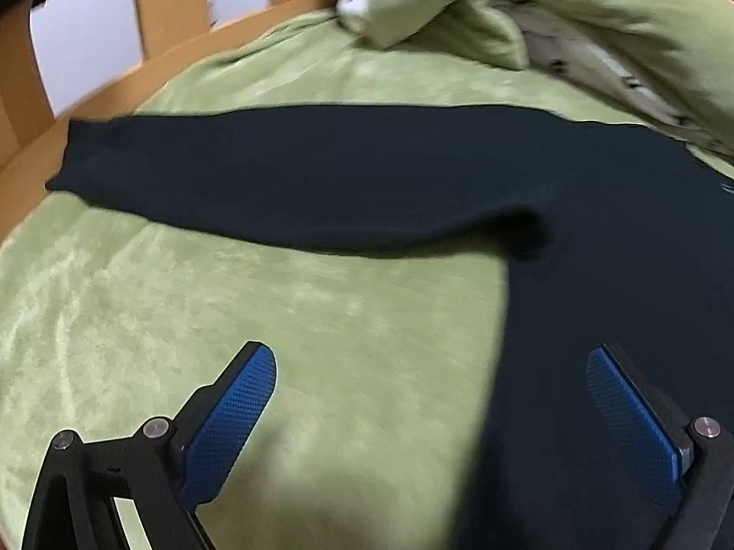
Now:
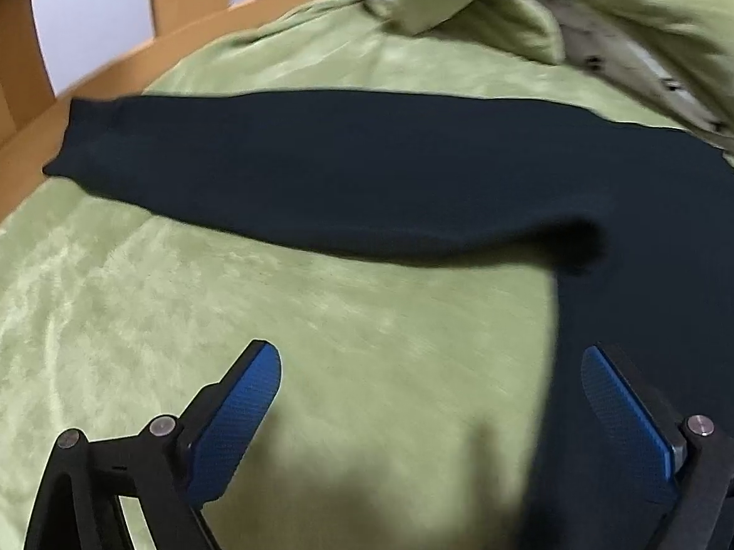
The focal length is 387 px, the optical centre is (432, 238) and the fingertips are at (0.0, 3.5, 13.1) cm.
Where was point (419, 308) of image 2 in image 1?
[383, 293]
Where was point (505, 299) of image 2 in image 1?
[458, 283]
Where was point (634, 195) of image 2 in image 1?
[587, 188]
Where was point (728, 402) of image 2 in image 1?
[697, 384]
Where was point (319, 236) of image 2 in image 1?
[298, 236]
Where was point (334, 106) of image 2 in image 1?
[310, 119]
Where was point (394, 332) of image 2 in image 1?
[361, 314]
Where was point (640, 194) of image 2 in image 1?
[594, 186]
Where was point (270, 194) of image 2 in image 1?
[253, 201]
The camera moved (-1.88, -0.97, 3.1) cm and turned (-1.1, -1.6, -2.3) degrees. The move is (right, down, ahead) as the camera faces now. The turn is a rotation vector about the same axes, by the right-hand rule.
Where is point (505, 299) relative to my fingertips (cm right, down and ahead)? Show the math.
In image 1: (458, 283)
Lens distortion: small
With the camera's turn undone = (458, 283) rotated by (1.1, 1.6, 2.3) degrees = (467, 277)
Disparity in x = 467 - 505 = -38 px
Pixels from centre = 467 - 432 = 35 px
Depth = (focal length * move right - pixels from centre * move ahead) / disparity = (387 * (-1.88) - 35 * 3.1) / (-38) = (-727.56 - 108.5) / (-38) = -836.06 / (-38) = 22.0 cm
Right of the camera = (x - centre x) * depth / focal length = (505 - 432) * 22.0 / 387 = 4.1 cm
Down from the camera = (y - centre y) * depth / focal length = (299 - 238) * 22.0 / 387 = 3.5 cm
Offset = (right, down, depth) - fingertips = (4.1, 3.5, 22.0) - (0.0, 3.5, 13.1) = (4.1, 0.0, 8.9) cm
Would closing now pinch that exact spot? no
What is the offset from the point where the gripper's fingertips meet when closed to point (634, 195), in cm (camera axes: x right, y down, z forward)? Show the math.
In image 1: (587, 188)
Lens distortion: too large to triangulate
Depth ≈ 29.6 cm
Right of the camera ≈ 17.2 cm
Down from the camera ≈ -3.7 cm
Offset = (right, down, depth) - fingertips = (17.2, -3.7, 29.6) - (0.0, 3.5, 13.1) = (17.2, -7.2, 16.5) cm
Would closing now pinch that exact spot? no
